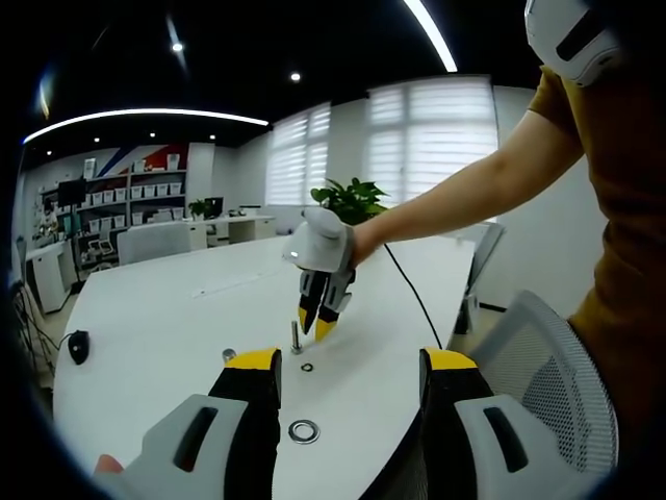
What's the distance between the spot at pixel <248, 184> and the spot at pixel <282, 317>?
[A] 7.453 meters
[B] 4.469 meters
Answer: [B]
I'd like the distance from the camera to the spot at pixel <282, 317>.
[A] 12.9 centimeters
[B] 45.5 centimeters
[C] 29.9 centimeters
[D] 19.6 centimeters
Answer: [B]
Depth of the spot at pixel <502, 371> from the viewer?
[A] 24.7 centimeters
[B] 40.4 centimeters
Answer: [A]
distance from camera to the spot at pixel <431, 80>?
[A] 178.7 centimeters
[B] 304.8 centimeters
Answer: [A]
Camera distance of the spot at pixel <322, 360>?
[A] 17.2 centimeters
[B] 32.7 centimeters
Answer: [B]
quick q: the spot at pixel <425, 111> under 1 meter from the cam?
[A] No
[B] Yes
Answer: [A]
